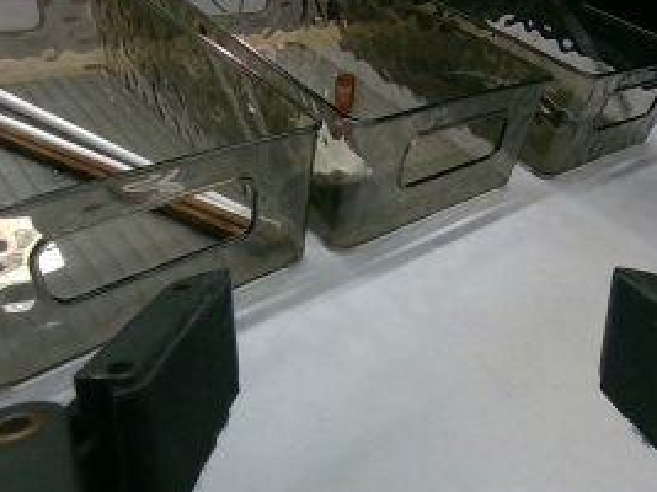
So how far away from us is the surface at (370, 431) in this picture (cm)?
Close to 20.2 centimeters.

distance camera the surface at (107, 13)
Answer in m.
About 0.375 meters.

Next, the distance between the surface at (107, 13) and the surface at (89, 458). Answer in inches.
The distance is about 14.9 inches.

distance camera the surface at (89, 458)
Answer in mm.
64 millimeters.

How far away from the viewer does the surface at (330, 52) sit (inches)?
It's 19.3 inches away.

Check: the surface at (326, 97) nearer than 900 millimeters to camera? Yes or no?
yes

